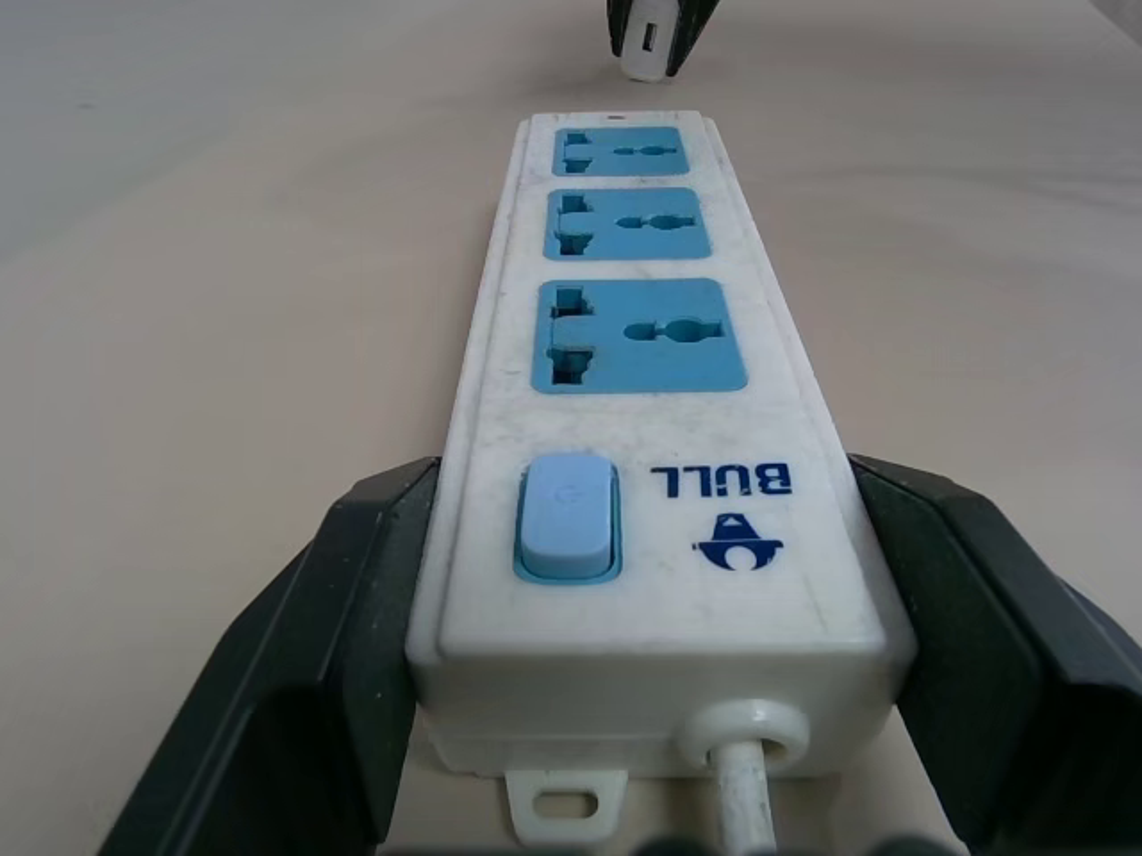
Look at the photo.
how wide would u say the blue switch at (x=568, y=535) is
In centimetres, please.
Approx. 1.2 cm
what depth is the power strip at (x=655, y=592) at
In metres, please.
Approx. 0.079 m
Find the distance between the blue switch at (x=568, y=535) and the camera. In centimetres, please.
Approx. 8.1 cm
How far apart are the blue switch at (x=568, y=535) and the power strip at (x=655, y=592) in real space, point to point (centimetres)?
Approx. 1.2 cm
